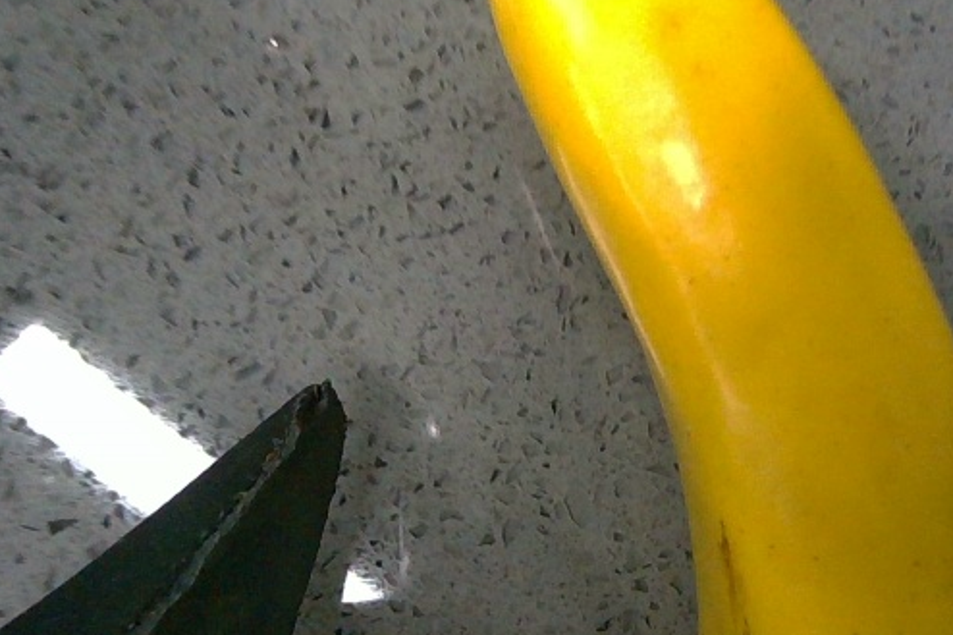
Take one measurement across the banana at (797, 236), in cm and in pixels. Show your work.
True span ≈ 3.5 cm
Endpoints: (620, 293), (894, 206)
Span in pixels = √((894 − 620)² + (293 − 206)²) = 287 px
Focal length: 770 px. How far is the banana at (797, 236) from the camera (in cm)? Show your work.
Depth = focal length × true span / span in pixels = 770 × 3.5 / 287 = 9.4 cm
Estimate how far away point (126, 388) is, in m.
0.11
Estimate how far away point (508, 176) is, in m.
0.13
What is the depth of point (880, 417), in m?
0.08
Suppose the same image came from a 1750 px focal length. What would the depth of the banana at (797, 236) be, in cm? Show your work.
Depth = focal length × true span / span in pixels = 1750 × 3.5 / 287 = 21.3 cm
